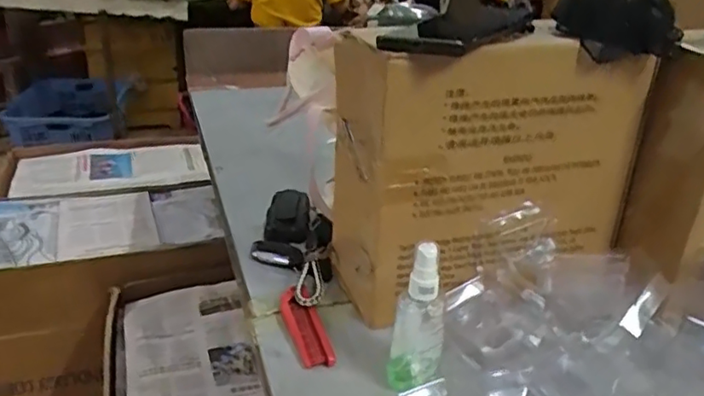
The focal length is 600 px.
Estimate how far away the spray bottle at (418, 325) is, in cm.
49.4
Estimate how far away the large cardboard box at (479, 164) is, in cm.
61.7
